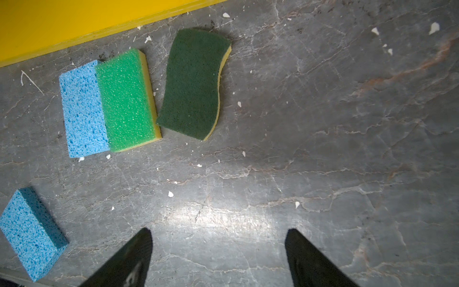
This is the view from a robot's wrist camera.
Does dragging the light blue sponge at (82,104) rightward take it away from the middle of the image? no
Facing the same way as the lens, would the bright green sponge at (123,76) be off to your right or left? left
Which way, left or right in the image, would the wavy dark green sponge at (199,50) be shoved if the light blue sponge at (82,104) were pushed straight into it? right
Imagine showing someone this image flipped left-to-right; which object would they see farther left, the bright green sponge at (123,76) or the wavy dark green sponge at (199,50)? the wavy dark green sponge
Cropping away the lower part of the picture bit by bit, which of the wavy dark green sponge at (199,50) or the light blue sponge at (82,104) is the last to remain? the wavy dark green sponge
